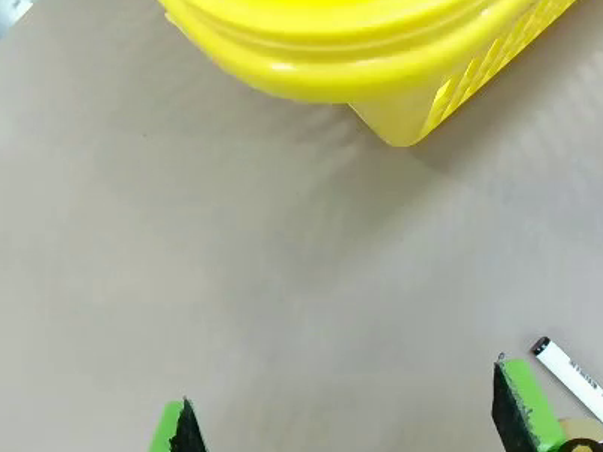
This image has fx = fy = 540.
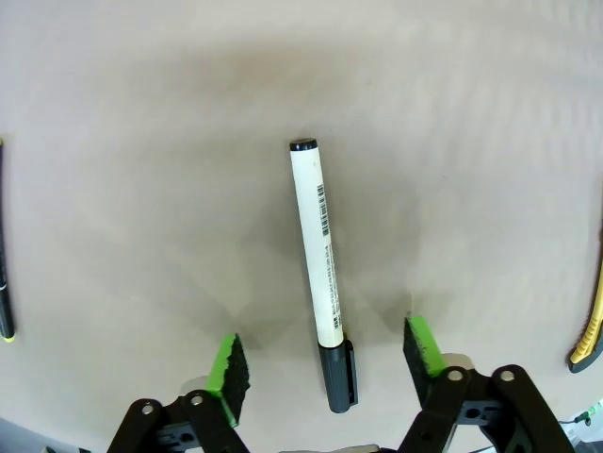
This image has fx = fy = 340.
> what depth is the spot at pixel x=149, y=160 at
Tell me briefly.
Roughly 122mm.
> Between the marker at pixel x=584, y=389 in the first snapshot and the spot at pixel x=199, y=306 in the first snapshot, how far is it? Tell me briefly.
Approximately 187mm.
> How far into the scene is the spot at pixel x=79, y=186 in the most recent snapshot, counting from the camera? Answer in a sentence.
It's 125mm away.
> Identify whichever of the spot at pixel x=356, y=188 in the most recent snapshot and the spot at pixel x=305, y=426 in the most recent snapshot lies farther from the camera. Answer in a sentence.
I'd go with the spot at pixel x=305, y=426 in the most recent snapshot.
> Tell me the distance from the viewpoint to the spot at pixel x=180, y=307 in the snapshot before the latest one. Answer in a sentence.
That's 261mm.
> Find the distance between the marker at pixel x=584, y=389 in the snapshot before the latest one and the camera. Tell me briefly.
217mm, roughly.
